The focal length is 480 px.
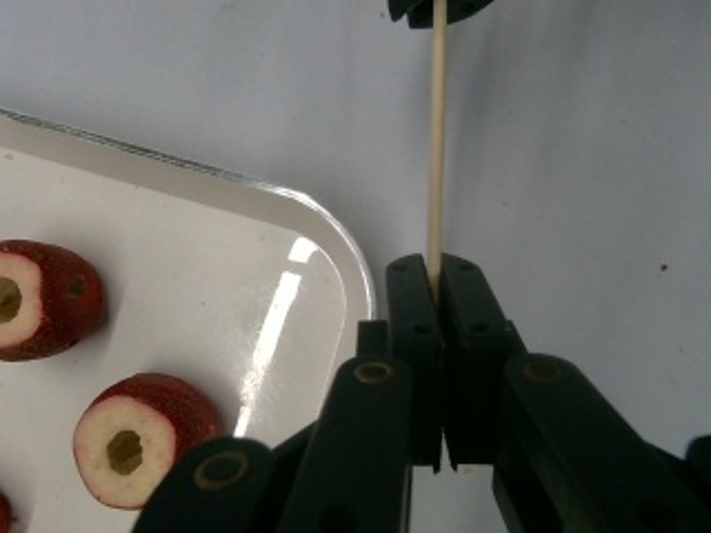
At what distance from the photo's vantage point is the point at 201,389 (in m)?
0.132

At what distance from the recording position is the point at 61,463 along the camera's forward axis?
13.5 centimetres

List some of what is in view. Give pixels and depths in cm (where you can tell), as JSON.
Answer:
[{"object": "thin wooden skewer", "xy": [436, 134]}, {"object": "white tray", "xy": [183, 254], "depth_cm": 13.3}]

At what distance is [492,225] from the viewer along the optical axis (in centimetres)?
12.8

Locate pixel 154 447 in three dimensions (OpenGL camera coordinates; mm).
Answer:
(-46, -42, -113)

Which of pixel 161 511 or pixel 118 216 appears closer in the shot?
pixel 161 511

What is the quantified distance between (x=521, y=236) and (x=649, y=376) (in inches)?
1.98

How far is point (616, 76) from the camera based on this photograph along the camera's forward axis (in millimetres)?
125

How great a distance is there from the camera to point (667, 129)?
0.406ft

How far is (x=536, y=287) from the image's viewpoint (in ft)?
0.416

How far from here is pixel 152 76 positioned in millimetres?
137

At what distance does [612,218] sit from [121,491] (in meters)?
0.139

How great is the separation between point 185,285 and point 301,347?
3.6 cm

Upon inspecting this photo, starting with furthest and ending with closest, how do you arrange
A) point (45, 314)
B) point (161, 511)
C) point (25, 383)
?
point (25, 383) → point (45, 314) → point (161, 511)

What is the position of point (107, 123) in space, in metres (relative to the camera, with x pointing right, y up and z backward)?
(-0.070, 0.041, -0.138)

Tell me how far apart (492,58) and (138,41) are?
99mm

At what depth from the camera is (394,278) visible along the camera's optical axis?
0.093 metres

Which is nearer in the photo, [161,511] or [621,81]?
[161,511]
